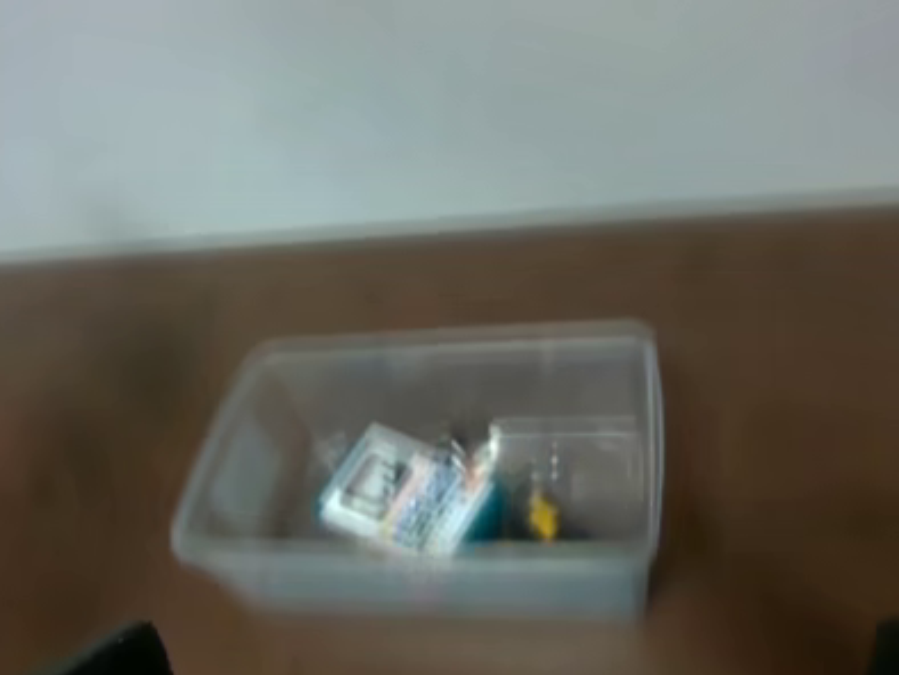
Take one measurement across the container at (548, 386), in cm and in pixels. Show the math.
Physical size ≈ 20.4 cm
Edges: (416, 334), (416, 610)
Apparent size = 610 - 334 = 276 px
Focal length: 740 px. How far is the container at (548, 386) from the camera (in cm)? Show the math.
Distance = focal length * physical size / apparent size = 740 * 20.4 / 276 = 54.7 cm
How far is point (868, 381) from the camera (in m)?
0.576
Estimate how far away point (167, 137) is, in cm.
81.5
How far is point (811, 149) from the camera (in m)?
0.709
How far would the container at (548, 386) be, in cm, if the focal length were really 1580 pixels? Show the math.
Distance = focal length * physical size / apparent size = 1580 * 20.4 / 276 = 116.8 cm
